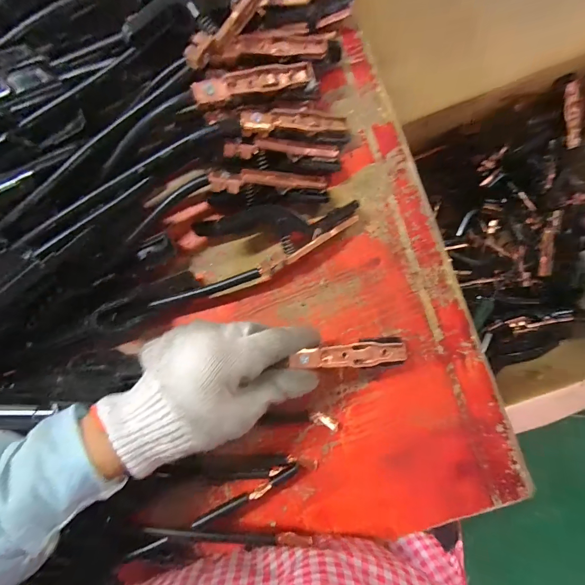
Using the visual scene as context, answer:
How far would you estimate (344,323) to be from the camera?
11.38 inches

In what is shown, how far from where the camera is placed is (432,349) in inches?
11.23

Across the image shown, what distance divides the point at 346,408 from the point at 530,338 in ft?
1.424

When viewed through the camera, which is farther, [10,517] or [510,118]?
[510,118]

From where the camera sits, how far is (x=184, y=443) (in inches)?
7.98

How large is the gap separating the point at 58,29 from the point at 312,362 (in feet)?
1.186

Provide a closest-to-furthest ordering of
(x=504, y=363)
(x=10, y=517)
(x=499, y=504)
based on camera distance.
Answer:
(x=10, y=517) → (x=499, y=504) → (x=504, y=363)

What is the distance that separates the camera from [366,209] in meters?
0.297

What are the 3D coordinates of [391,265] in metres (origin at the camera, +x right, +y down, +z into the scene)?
(0.087, -0.024, 0.293)

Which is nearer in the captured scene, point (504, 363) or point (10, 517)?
point (10, 517)

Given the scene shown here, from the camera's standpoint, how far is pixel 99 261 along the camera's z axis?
10.41 inches

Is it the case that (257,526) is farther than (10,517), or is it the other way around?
(257,526)

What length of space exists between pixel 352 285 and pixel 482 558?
1031mm

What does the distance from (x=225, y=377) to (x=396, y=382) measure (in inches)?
6.28

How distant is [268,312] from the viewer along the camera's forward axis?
295 millimetres

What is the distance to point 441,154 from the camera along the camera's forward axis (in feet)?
1.709

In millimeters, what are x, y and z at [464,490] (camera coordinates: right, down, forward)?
(141, 162, 272)

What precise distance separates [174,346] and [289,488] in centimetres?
16.7

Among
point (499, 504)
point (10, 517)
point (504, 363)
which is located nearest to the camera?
point (10, 517)

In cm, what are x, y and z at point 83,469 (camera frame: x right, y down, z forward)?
(-12.0, 10.2, 18.9)

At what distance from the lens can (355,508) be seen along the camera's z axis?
280 mm

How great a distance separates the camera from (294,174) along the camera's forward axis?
284 millimetres

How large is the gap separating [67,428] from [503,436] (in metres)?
0.323
